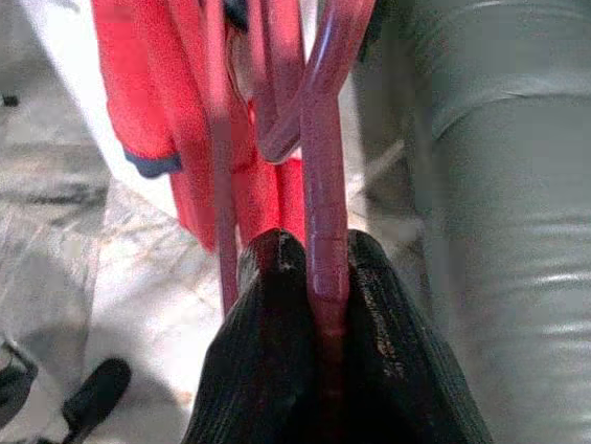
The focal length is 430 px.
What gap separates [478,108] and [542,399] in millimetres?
289

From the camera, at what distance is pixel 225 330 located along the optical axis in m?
0.063

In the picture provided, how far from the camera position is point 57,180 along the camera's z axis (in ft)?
2.757

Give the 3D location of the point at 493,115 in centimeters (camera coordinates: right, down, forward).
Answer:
(20.8, -11.2, 44.8)

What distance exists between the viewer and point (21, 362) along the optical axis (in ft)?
1.374

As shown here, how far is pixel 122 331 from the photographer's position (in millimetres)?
719

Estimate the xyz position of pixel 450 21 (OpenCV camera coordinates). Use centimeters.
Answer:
(18.6, -24.1, 50.9)

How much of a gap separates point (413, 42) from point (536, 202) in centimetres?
28.5

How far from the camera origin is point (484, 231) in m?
0.412

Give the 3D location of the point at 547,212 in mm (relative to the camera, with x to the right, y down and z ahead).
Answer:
(230, -9, 392)

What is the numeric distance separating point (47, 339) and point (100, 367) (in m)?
0.122

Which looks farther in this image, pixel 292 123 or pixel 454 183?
pixel 454 183

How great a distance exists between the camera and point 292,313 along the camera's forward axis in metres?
0.063

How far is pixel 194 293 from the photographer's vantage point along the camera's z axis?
0.744 meters

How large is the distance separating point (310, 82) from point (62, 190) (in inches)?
35.29

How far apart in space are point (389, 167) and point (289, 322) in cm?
82.2

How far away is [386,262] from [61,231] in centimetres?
86.1

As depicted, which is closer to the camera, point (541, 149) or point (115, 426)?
point (541, 149)

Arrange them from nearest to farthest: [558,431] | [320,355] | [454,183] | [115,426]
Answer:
[320,355], [558,431], [454,183], [115,426]

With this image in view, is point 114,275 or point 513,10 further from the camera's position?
point 114,275

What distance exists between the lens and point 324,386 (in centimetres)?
6.4

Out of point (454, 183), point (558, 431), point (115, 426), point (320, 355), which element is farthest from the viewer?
point (115, 426)

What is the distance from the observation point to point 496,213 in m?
0.409
